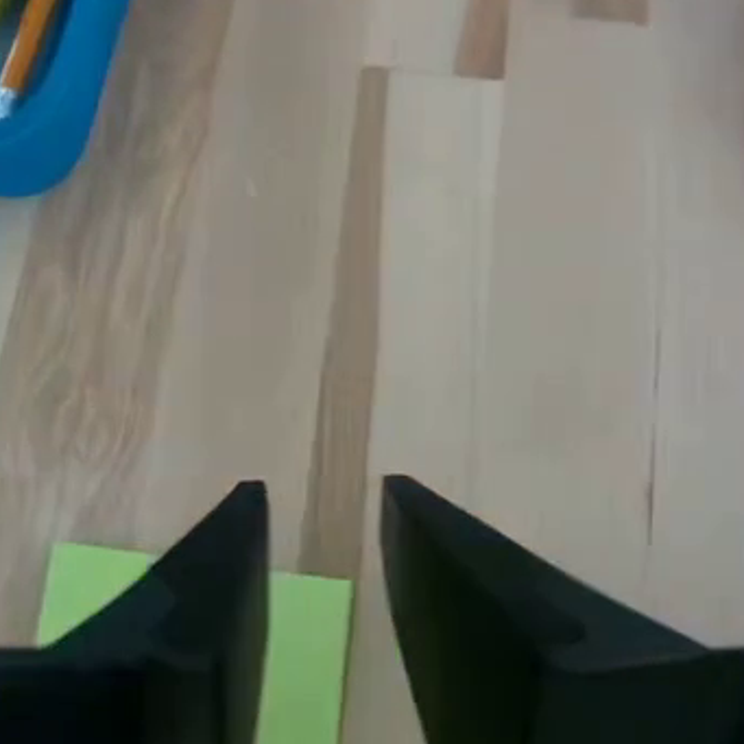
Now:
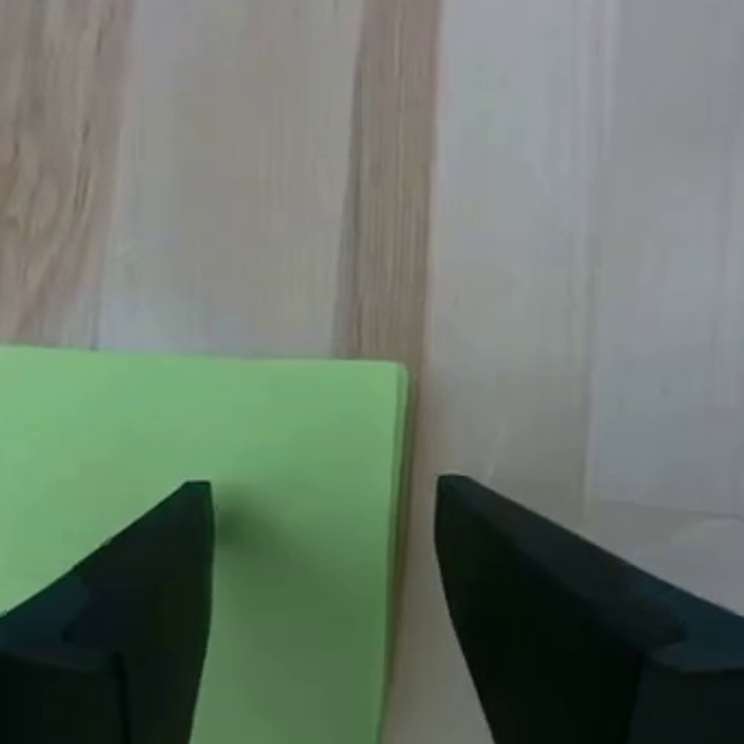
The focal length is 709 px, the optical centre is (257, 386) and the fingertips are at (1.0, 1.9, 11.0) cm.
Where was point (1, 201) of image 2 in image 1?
[68, 433]
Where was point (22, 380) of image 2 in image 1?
[80, 567]
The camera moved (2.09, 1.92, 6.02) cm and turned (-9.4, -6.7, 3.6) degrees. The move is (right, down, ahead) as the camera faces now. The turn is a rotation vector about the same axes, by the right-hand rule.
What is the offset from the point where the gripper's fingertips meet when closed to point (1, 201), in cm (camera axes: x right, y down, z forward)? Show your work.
Same point in image 1: (68, 433)
Lens distortion: small
With the camera's turn undone = (68, 433) rotated by (9.4, 6.7, -3.6) degrees = (154, 326)
Parallax in x = 154 - 1 = 153 px
Pixels from centre = 154 - 257 = -103 px
Depth = (focal length * move right - pixels from centre * move ahead) / parallax = (709 * 2.09 - (-103) * 6.02) / 153 = (1481.81 - (-620.06)) / 153 = 2101.87 / 153 = 13.7 cm
Right of the camera = (x - centre x) * depth / focal length = (1 - 257) * 13.7 / 709 = -4.9 cm
Down from the camera = (y - centre y) * depth / focal length = (201 - 386) * 13.7 / 709 = -3.6 cm
Offset = (right, down, depth) - fingertips = (-4.9, -3.6, 13.7) - (1.0, 1.9, 11.0) = (-5.9, -5.5, 2.7) cm
Would the fingertips close on that exact spot? no
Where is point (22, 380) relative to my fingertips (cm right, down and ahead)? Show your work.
Same point in image 1: (80, 567)
Lens distortion: small
With the camera's turn undone = (80, 567) rotated by (9.4, 6.7, -3.6) degrees = (177, 452)
Parallax in x = 177 - 22 = 155 px
Pixels from centre = 177 - 257 = -80 px
Depth = (focal length * move right - pixels from centre * move ahead) / parallax = (709 * 2.09 - (-80) * 6.02) / 155 = (1481.81 - (-481.6)) / 155 = 1963.41 / 155 = 12.7 cm
Right of the camera = (x - centre x) * depth / focal length = (22 - 257) * 12.7 / 709 = -4.2 cm
Down from the camera = (y - centre y) * depth / focal length = (380 - 386) * 12.7 / 709 = -0.1 cm
Offset = (right, down, depth) - fingertips = (-4.2, -0.1, 12.7) - (1.0, 1.9, 11.0) = (-5.2, -2.0, 1.7) cm
Would the fingertips close on that exact spot? no
